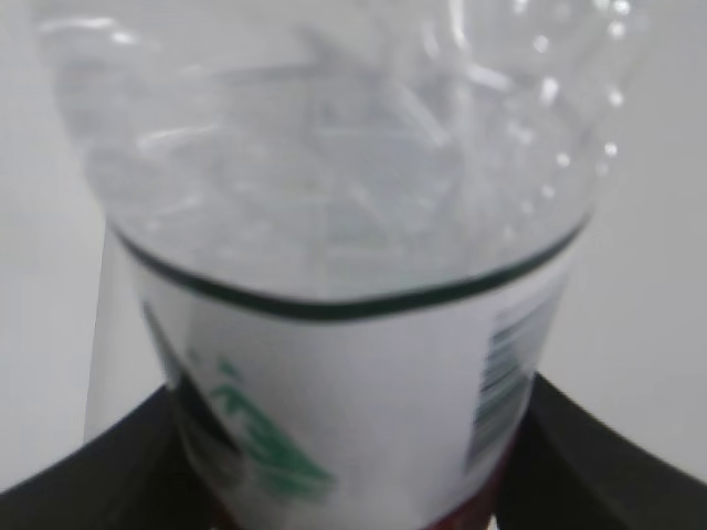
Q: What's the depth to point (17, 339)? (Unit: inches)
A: 14.2in
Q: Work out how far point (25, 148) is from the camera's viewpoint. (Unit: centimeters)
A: 40.7cm
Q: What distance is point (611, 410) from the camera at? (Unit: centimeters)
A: 35.4cm
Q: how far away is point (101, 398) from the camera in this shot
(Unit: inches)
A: 16.9in
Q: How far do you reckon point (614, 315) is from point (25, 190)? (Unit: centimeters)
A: 42.3cm
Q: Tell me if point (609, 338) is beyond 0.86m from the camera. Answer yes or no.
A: No
